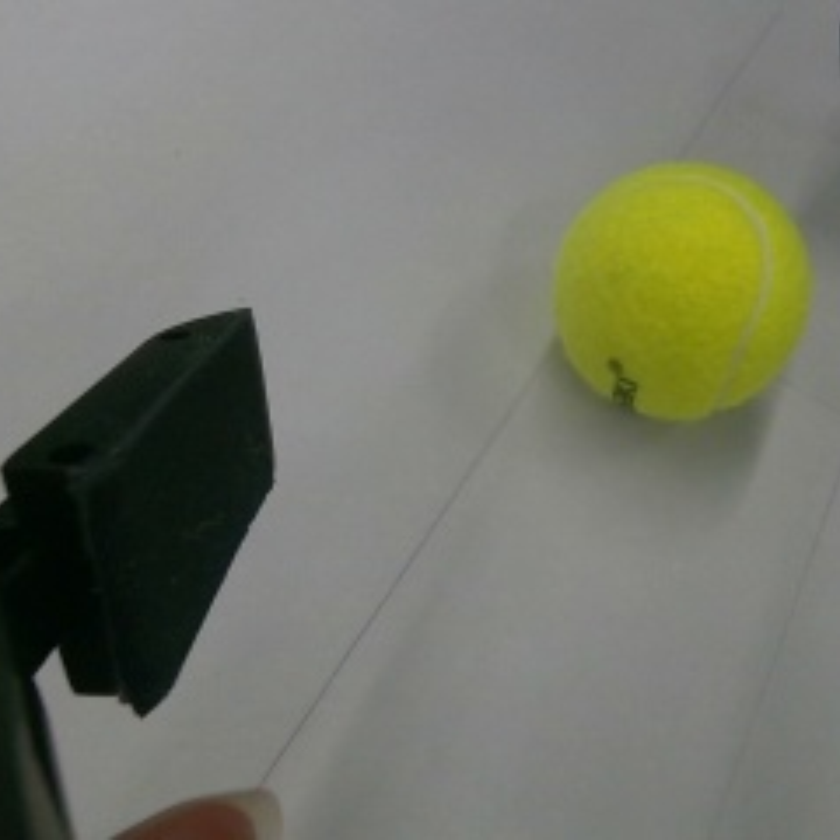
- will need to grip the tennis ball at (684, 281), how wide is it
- Approximately 6.3 centimeters
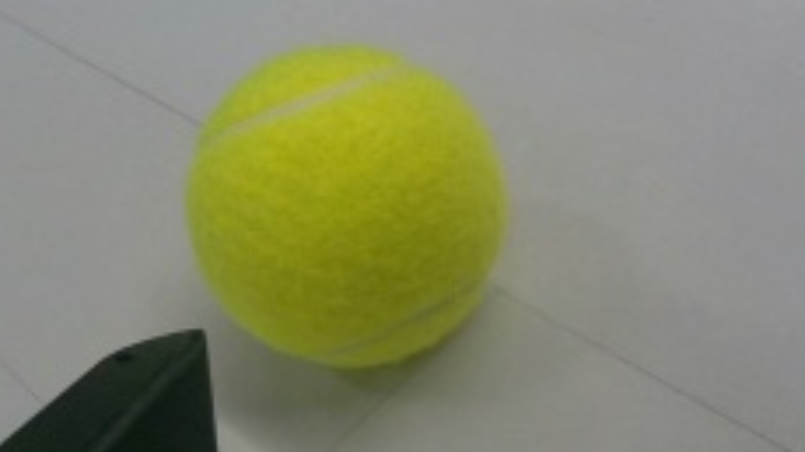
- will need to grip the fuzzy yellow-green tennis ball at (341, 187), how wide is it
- Approximately 6.1 centimeters
